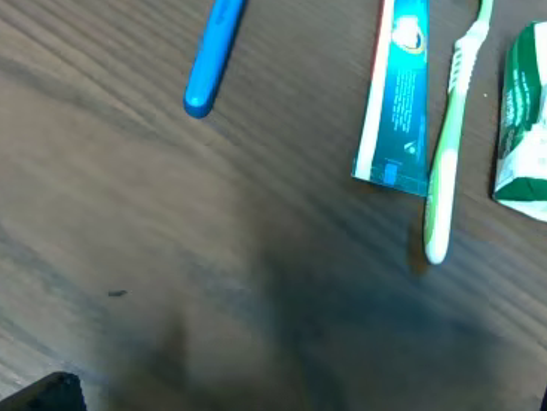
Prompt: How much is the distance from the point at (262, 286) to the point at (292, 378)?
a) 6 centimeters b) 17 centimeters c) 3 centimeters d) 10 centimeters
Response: c

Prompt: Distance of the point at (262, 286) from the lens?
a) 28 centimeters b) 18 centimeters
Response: b

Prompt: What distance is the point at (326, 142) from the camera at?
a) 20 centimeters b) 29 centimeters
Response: a

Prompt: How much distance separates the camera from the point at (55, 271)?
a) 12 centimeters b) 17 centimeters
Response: b

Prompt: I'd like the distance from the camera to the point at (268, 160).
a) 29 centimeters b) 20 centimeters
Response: b

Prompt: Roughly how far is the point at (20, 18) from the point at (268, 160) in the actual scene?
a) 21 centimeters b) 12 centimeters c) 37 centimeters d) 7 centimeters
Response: b

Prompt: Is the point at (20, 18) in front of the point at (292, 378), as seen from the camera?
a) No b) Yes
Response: a

